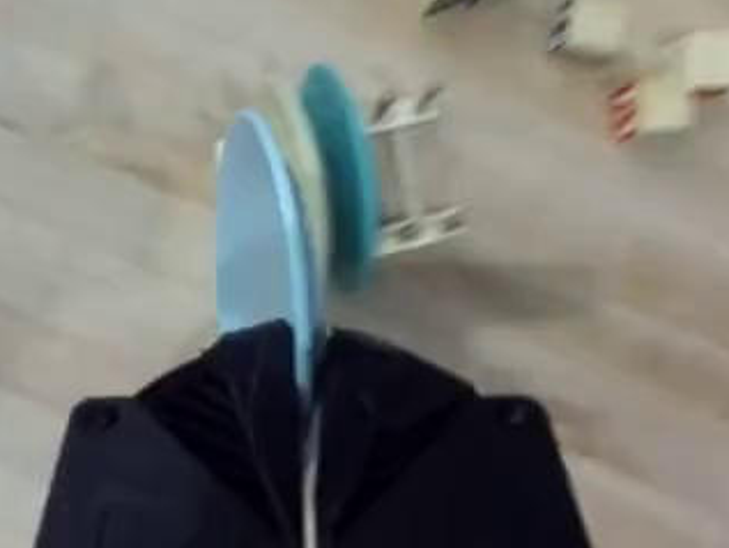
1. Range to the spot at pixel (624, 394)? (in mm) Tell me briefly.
508 mm from the camera.
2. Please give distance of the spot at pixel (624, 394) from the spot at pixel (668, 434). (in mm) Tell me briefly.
Estimated: 35 mm.
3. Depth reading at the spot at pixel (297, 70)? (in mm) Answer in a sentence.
It's about 485 mm away.
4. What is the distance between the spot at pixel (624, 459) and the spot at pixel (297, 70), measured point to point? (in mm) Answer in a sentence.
They're about 297 mm apart.
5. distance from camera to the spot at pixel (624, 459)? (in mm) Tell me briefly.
507 mm.
